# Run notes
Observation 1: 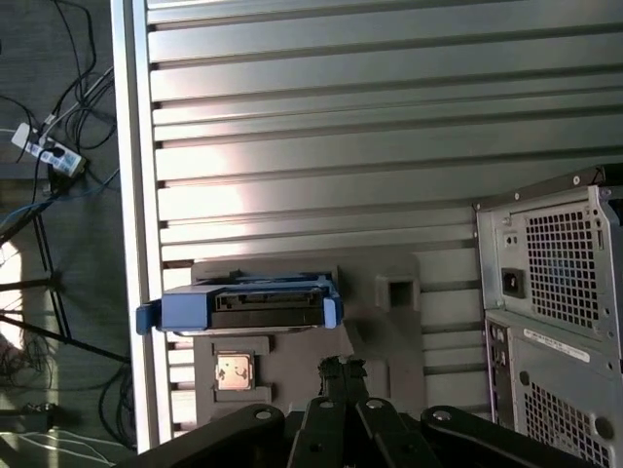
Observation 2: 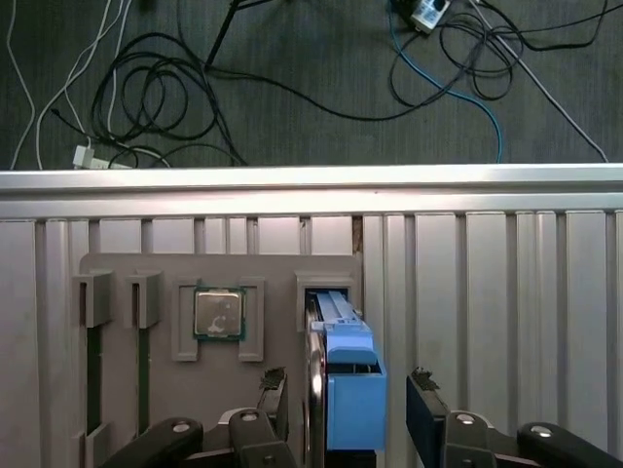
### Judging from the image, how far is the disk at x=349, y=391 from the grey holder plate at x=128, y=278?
about 7.4 in

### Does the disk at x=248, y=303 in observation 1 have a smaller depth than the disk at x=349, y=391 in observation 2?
no

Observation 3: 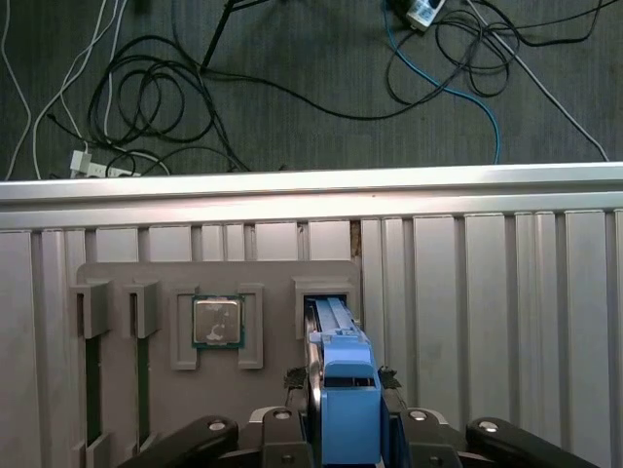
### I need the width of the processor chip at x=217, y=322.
about 1.4 in

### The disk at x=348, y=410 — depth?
about 5.0 in

